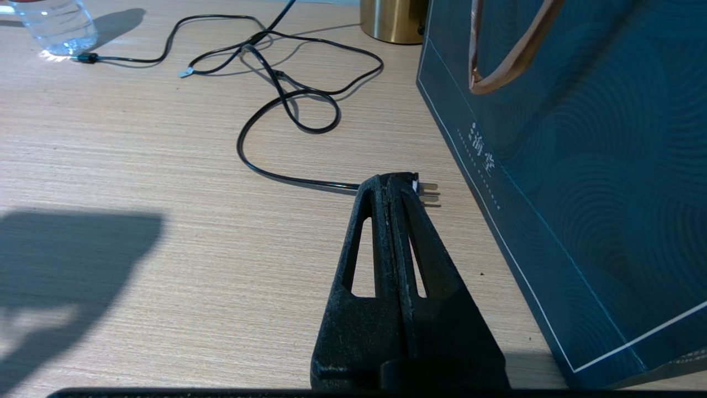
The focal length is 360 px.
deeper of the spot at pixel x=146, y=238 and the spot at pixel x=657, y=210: the spot at pixel x=146, y=238
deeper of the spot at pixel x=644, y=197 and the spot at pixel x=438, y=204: the spot at pixel x=438, y=204
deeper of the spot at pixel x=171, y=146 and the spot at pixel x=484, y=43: the spot at pixel x=171, y=146
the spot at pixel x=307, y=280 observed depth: 239 mm
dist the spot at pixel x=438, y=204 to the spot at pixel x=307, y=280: 119 mm
